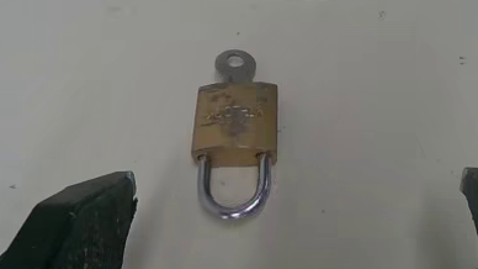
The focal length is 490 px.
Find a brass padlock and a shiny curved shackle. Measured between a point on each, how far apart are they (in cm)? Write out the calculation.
Brass padlock: at (235, 126), depth ≈ 13.6 cm
Shiny curved shackle: at (254, 204), depth ≈ 13.0 cm
Gap in the image plane ≈ 2.2 cm
Depth gap = 13.6 - 13.0 = 0.6 cm
Straight-line distance = sqrt(gap in the image plane^2 + depth gap^2) = sqrt(2.2^2 + 0.6^2) = 2.3 cm
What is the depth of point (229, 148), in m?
0.133
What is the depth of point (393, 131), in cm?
14.0
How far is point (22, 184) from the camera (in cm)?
14.3
